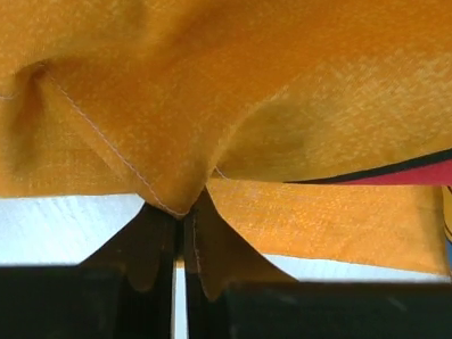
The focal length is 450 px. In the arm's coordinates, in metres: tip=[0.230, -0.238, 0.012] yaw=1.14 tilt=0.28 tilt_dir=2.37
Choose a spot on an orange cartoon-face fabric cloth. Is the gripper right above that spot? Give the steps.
Orange cartoon-face fabric cloth: pixel (33, 26)
Going straight down, the gripper lands at: (180, 189)
Offset right in the image ≈ -0.037 m
Offset up in the image ≈ 0.059 m
Image right, in the arm's axes = (cos(yaw), sin(yaw)) = (cos(1.14), sin(1.14)) = (0.418, 0.909)
Image up, in the arm's axes = (-sin(yaw), cos(yaw)) = (-0.909, 0.418)
Move = offset right × image right + offset up × image up = -0.037 × (0.418, 0.909) + 0.059 × (-0.909, 0.418) = (-0.069, -0.009) m
Goal = tip + move = (0.230, -0.238) + (-0.069, -0.009) = (0.161, -0.247) m
Distance to move = √((-0.069)² + (-0.009)²) = 0.070 m
Lined up (within 0.02 m)? 0.070 ≥ 0.02, so no
